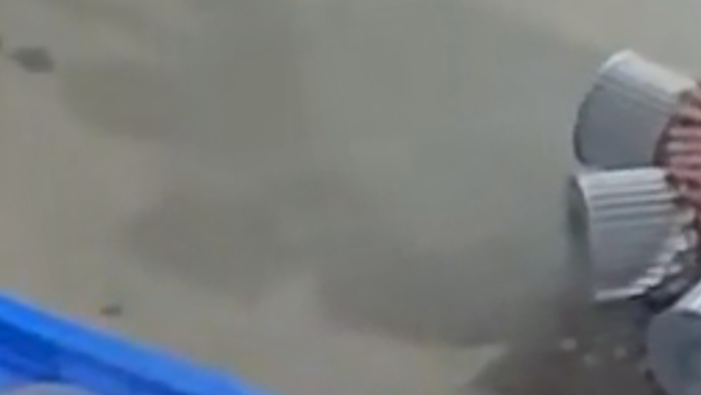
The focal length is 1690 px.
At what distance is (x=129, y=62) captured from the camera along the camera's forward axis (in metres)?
1.289

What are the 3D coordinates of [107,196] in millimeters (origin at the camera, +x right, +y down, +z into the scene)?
(-165, -1, 1152)

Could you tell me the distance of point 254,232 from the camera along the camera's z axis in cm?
108.2

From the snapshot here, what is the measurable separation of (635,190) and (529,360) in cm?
13.5

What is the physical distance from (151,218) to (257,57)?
24.2 cm

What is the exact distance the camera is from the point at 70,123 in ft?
4.010

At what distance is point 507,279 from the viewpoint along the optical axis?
3.362 feet

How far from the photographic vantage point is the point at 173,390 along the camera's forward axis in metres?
0.828

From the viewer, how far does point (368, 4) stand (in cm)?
132.4

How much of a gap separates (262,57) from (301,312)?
32.3 centimetres

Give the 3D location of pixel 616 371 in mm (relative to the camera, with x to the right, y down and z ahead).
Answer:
(157, 103, 1000)

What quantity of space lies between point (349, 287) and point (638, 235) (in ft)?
0.675

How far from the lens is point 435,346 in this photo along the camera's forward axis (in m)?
1.036

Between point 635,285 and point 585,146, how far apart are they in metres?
0.111

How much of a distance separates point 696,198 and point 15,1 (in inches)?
22.57

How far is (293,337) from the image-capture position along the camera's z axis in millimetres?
1050

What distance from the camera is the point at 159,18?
1.311 meters

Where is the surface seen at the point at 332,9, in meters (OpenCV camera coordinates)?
(-0.014, -0.148, 1.328)
